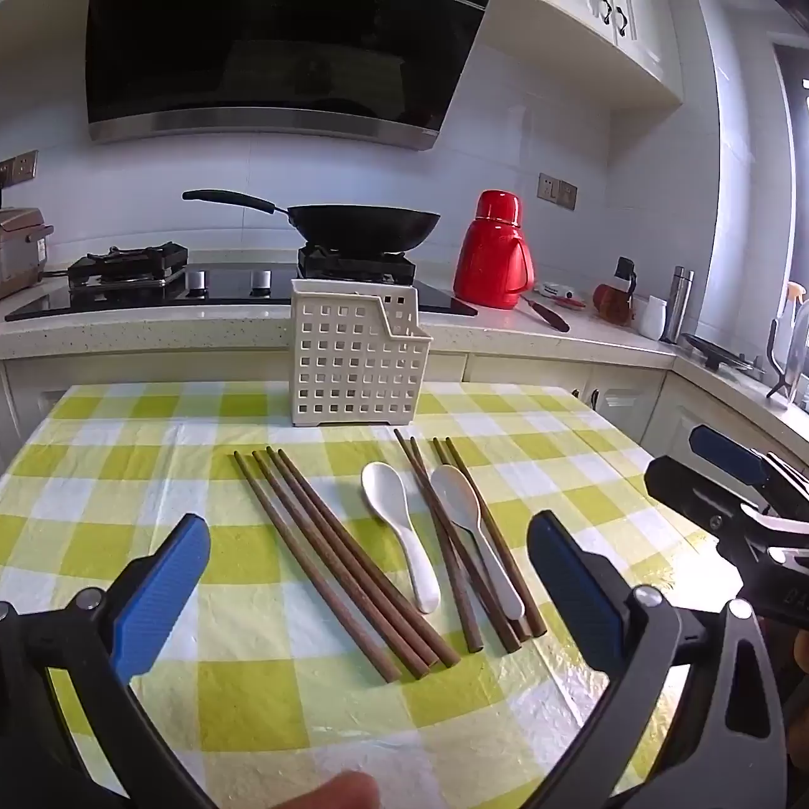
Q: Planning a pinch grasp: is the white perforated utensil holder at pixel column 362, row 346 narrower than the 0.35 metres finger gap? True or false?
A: true
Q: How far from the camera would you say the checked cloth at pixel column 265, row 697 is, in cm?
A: 15.8 centimetres
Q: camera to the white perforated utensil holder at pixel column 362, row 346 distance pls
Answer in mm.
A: 388 millimetres
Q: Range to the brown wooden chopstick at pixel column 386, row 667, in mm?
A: 182 millimetres
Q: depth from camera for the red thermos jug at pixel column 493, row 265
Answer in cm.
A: 67.6 centimetres
